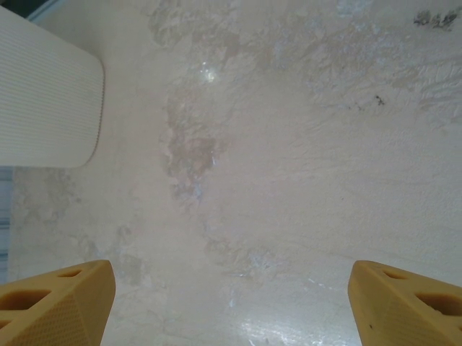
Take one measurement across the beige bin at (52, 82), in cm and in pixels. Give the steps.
True size ~ 19.5 cm
Edges: (51, 34), (51, 166)
Apparent size = 166 - 34 = 132 px
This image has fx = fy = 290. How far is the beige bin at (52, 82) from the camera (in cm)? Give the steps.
Depth = focal length * true size / apparent size = 290 * 19.5 / 132 = 42.8 cm
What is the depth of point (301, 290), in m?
0.27
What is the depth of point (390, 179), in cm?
23.9
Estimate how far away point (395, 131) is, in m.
0.24
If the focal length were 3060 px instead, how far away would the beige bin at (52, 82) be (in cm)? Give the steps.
Depth = focal length * true size / apparent size = 3060 * 19.5 / 132 = 452.0 cm
